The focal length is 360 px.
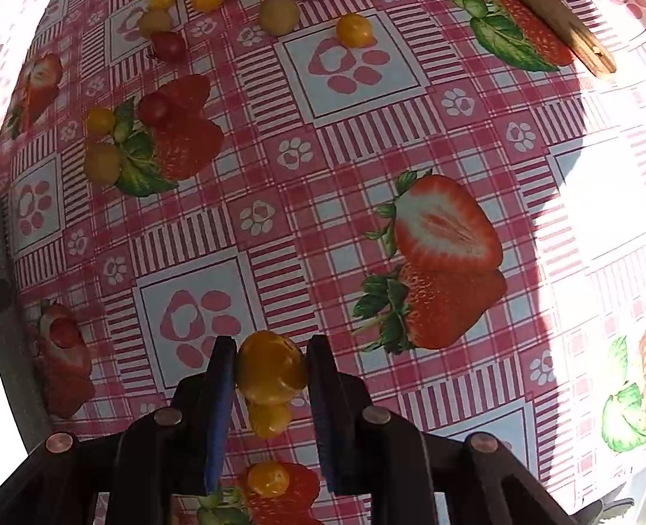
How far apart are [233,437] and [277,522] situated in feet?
0.199

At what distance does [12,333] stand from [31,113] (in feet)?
0.638

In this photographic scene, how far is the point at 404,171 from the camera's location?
0.180 metres

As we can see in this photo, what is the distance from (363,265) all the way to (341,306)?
0.023 meters

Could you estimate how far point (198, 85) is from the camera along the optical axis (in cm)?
20.1

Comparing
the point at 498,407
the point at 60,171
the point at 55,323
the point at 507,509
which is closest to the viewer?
the point at 507,509

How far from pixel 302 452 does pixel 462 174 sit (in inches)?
6.62

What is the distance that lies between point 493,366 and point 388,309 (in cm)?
6.4

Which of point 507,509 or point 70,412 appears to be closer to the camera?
point 507,509

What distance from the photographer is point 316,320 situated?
0.180 metres

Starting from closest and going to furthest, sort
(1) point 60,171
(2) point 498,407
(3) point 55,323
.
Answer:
1. (2) point 498,407
2. (3) point 55,323
3. (1) point 60,171

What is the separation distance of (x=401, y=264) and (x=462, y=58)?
0.426ft

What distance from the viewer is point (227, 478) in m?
0.178

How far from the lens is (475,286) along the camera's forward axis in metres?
0.171

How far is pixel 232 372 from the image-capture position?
10.4cm

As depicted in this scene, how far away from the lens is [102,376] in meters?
0.193

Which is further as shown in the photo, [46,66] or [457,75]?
[46,66]

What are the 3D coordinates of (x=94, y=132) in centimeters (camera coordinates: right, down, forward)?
(-15.2, -8.9, 19.8)

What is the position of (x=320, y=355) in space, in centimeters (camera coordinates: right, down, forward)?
(0.0, 2.7, 10.2)

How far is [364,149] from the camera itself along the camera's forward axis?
0.185 metres

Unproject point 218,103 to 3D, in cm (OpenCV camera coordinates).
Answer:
(-6.1, -9.6, 19.8)

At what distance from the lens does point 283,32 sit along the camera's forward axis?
187 mm
